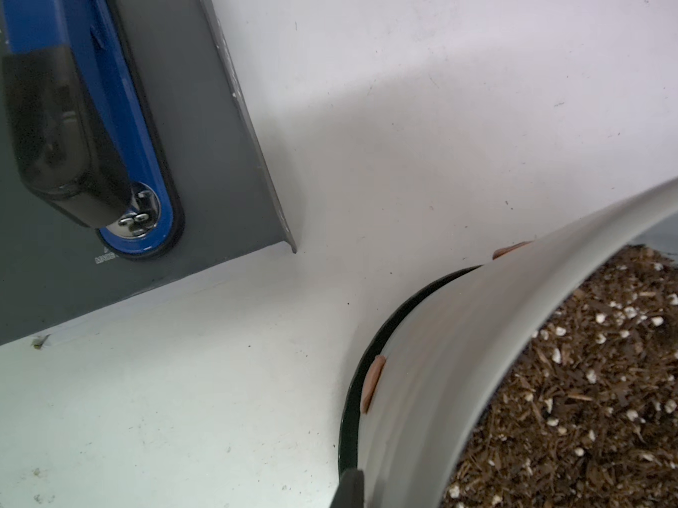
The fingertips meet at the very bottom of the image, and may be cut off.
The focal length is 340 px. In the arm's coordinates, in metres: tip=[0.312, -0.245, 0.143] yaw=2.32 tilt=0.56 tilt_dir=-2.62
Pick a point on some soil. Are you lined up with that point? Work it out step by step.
Soil: at (624, 488)
Spot straight below the gripper: (356, 391)
Gap right in the image ~ 0.102 m
Gap up in the image ~ -0.020 m
Image right, in the arm's axes = (cos(yaw), sin(yaw)) = (cos(2.32), sin(2.32)) = (-0.681, 0.732)
Image up, in the arm's axes = (-sin(yaw), cos(yaw)) = (-0.732, -0.681)
Move = gap right * image right + gap up * image up = 0.102 * (-0.681, 0.732) + (-0.020) * (-0.732, -0.681) = (-0.055, 0.088) m
New position = tip + move = (0.312, -0.245) + (-0.055, 0.088) = (0.257, -0.157) m
Distance to move = sqrt((-0.055)**2 + 0.088**2) = 0.104 m
Lined up (within 0.02 m)? 0.104 >= 0.02, so no
